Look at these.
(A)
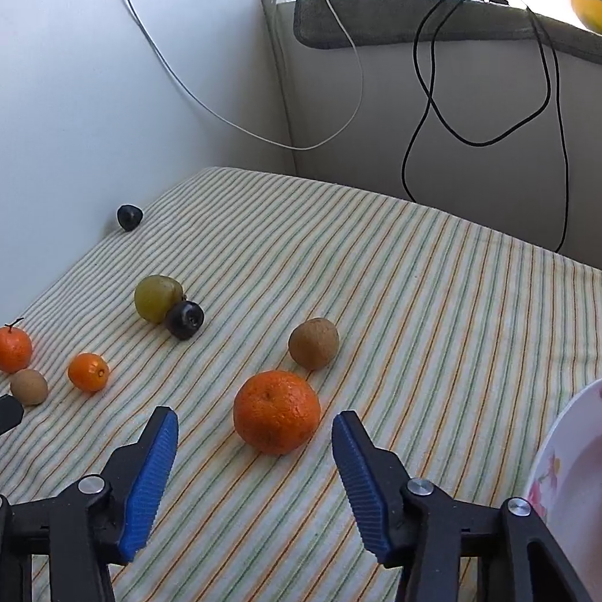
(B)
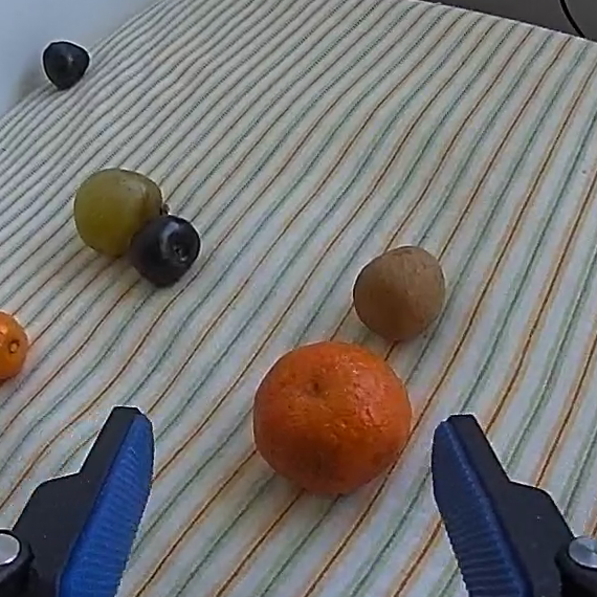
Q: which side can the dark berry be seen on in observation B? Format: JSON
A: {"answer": "left"}
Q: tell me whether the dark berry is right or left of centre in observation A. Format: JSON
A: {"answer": "left"}
